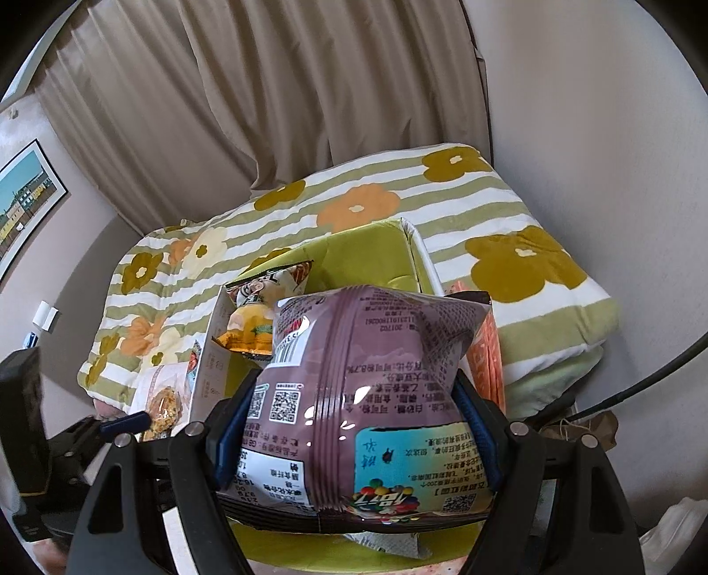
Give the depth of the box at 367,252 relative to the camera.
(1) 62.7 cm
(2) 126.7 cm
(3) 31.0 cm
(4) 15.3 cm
3

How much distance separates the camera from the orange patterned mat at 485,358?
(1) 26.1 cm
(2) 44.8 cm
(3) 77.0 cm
1

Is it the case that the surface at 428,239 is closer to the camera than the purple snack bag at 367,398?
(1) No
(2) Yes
1

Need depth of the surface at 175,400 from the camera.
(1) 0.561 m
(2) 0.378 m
2

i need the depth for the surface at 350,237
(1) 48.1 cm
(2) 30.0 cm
2

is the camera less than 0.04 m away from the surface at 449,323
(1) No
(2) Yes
1

